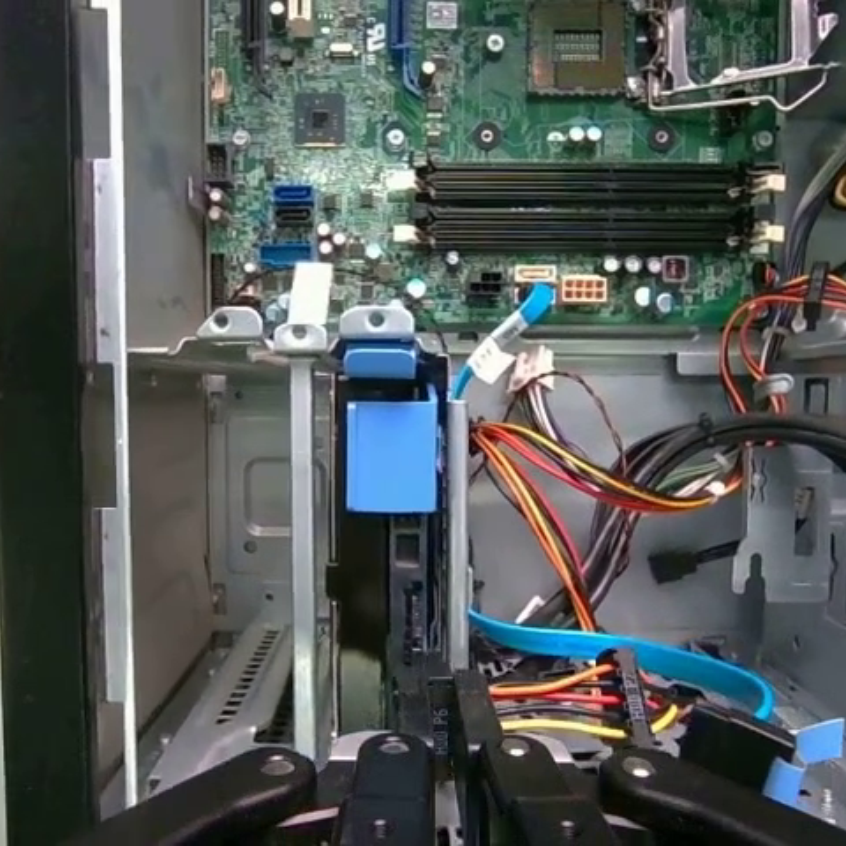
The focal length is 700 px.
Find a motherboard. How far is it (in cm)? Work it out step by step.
Position in the image: (466, 154)
Edges: (207, 165), (769, 165)
Apparent span = 769 - 207 = 562 px
Real span ≈ 23.8 cm
Depth = focal length × real span / apparent span = 700 × 23.8 / 562 = 29.6 cm
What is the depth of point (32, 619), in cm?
15.0
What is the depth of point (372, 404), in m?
0.165
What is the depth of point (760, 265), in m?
0.297
